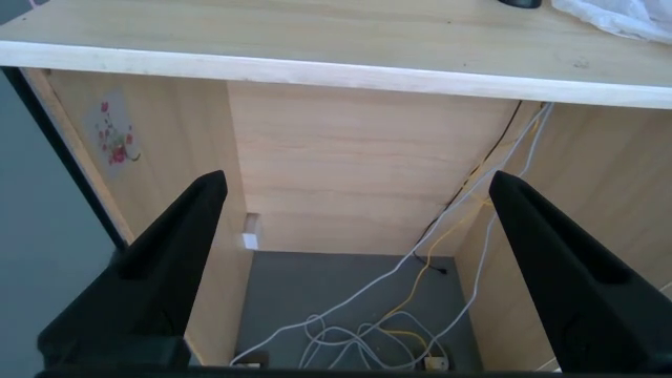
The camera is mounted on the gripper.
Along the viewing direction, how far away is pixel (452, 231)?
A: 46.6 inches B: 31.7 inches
A
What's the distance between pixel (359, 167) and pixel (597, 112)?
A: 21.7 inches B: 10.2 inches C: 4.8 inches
A
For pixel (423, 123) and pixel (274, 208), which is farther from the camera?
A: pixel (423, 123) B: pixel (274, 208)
B
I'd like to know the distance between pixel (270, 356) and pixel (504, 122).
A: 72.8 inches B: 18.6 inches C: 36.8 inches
C
